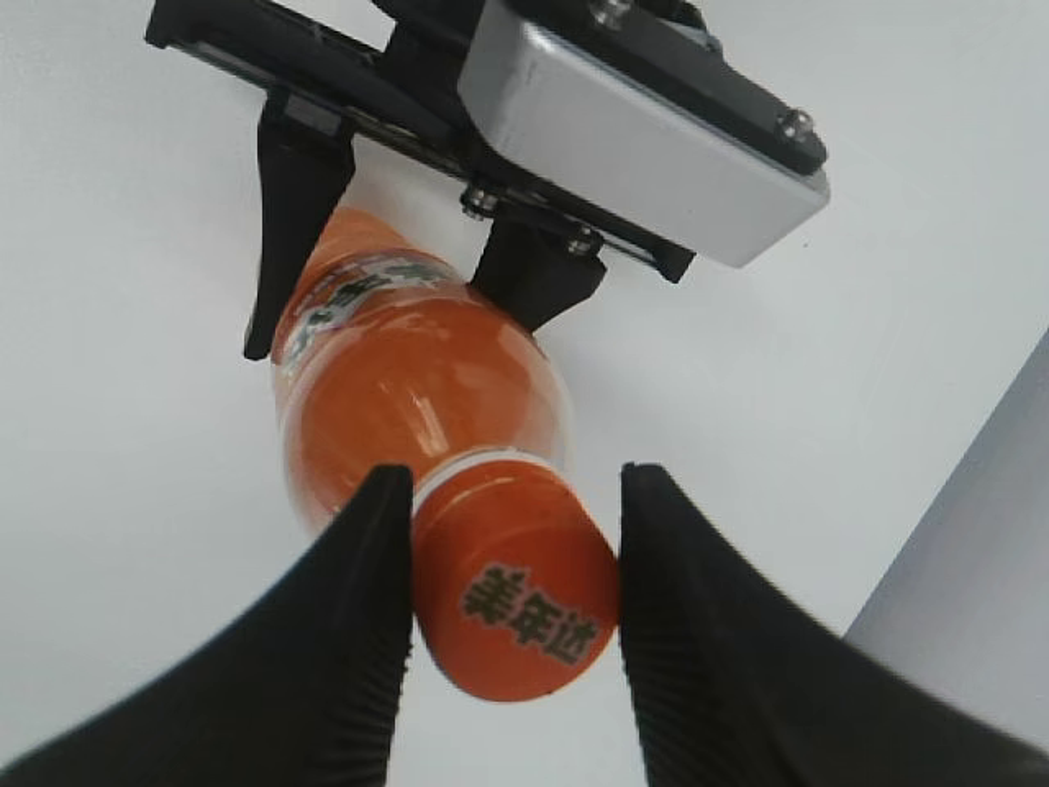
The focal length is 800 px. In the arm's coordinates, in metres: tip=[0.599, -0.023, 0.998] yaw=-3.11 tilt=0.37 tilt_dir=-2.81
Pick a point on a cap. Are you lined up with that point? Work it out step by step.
Cap: at (517, 600)
Where the gripper would land: (520, 532)
Offset right in the image ≈ -0.006 m
Offset up in the image ≈ 0.000 m
Image right, in the arm's axes = (cos(yaw), sin(yaw)) = (cos(-3.11), sin(-3.11)) = (-1.000, -0.032)
Image up, in the arm's axes = (-sin(yaw), cos(yaw)) = (0.032, -1.000)
Move = offset right * image right + offset up * image up = -0.006 * (-1.000, -0.032) + 0.000 * (0.032, -1.000) = (0.006, 0.000) m
Goal = tip + move = (0.599, -0.023) + (0.006, 0.000) = (0.605, -0.023) m
Distance to move = sqrt(0.006^2 + 0.000^2) = 0.006 m
Lined up (within 0.02 m)? 0.006 < 0.02, so yes
